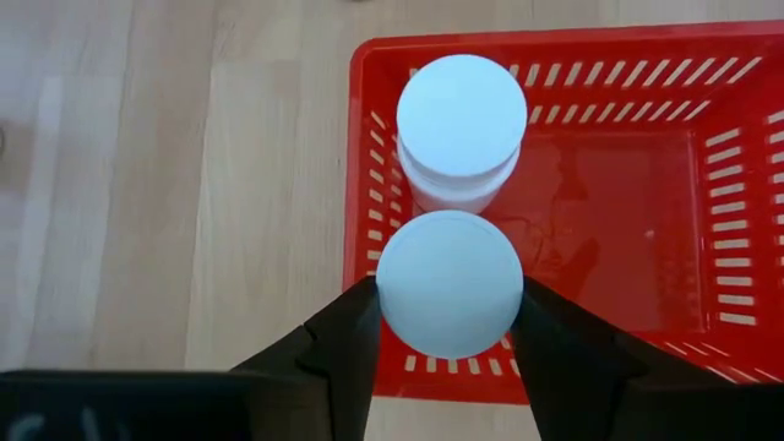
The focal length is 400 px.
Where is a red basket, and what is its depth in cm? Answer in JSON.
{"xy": [635, 210], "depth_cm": 16.3}
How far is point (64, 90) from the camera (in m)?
0.195
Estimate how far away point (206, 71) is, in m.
0.190
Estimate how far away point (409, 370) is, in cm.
12.1
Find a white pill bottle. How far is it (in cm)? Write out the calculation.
Location: (461, 104)
Edges: (398, 134), (523, 134)
Apparent size = 523 - 398 = 125 px
True size ≈ 3.3 cm
Depth = focal length × true size / apparent size = 400 × 3.3 / 125 = 10.6 cm
